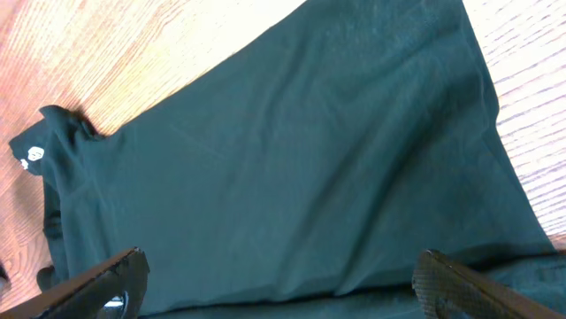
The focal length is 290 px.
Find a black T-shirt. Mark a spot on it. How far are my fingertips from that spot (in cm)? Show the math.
Where the fingertips would meet: pixel (279, 263), depth ≈ 9.5 cm
Black T-shirt: pixel (317, 165), depth ≈ 25.0 cm
Forward = object depth - fingertip depth = 25.0 - 9.5 = 15.5 cm
Right of the fingertips ≈ 3.2 cm
Down from the fingertips ≈ -2.9 cm
Straight-line distance = √(forward² + right² + down²) = √(15.5² + 3.2² + (-2.9)²) = 16.1 cm
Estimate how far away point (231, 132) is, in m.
0.277
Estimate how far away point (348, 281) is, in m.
0.256
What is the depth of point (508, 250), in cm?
20.6
